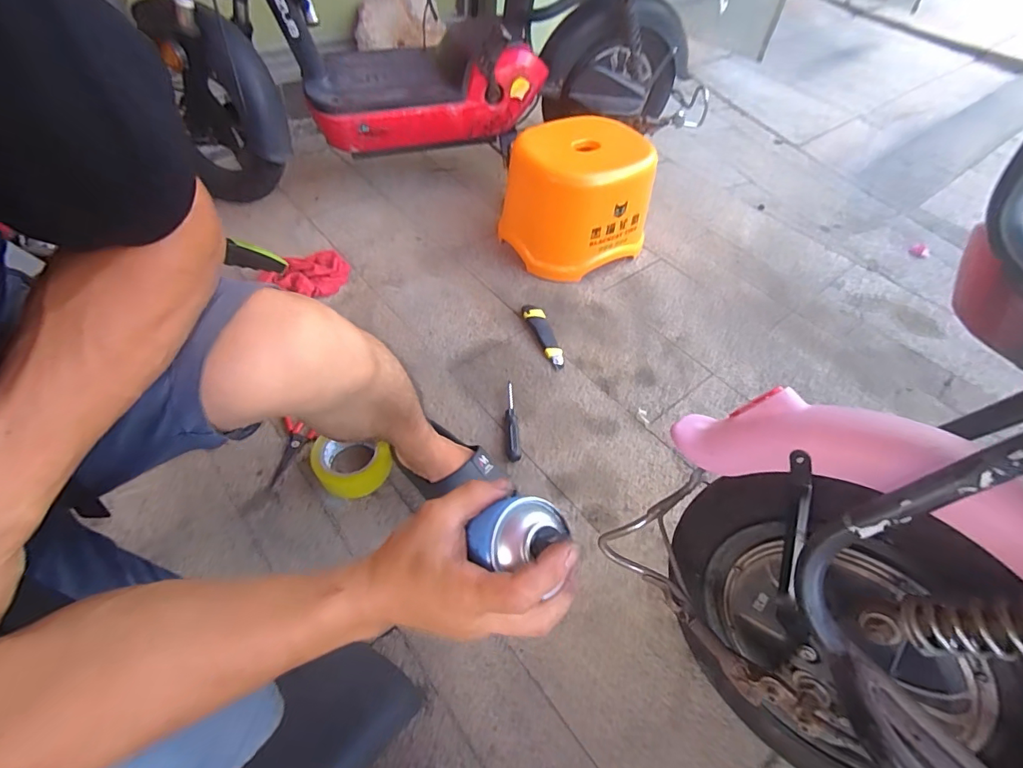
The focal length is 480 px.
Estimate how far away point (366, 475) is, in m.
0.72
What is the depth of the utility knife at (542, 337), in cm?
95.1
